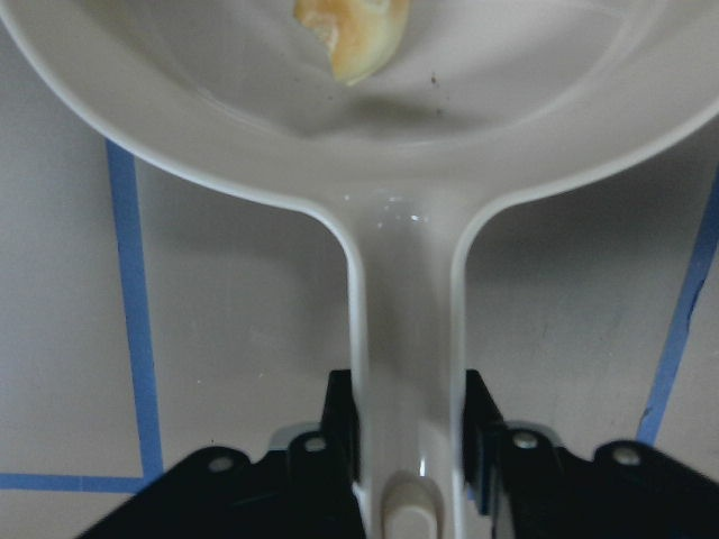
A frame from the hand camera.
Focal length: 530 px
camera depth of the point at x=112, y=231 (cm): 20.9
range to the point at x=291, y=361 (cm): 23.2
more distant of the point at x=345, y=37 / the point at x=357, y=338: point at x=345, y=37
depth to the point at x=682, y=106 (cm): 14.5
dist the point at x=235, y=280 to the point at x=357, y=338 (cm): 8.8
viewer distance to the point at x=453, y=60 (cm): 18.6
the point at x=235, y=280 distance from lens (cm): 21.8
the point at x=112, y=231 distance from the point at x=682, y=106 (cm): 20.1
